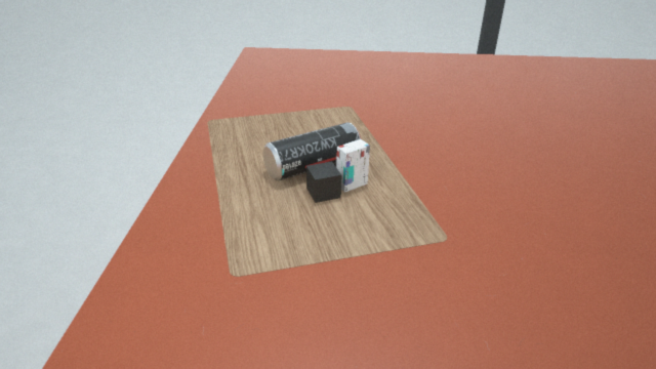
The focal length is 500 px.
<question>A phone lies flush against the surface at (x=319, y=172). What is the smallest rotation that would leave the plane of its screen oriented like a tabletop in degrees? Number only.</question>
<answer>1</answer>
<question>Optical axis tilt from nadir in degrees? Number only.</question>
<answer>57</answer>
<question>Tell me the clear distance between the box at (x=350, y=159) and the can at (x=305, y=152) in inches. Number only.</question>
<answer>1</answer>
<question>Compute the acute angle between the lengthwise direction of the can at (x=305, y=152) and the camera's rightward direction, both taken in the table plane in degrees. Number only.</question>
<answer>31</answer>
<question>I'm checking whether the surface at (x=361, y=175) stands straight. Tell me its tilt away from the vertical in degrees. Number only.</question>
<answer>0</answer>
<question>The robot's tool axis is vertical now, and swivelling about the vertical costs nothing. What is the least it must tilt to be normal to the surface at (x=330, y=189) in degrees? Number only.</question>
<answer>90</answer>
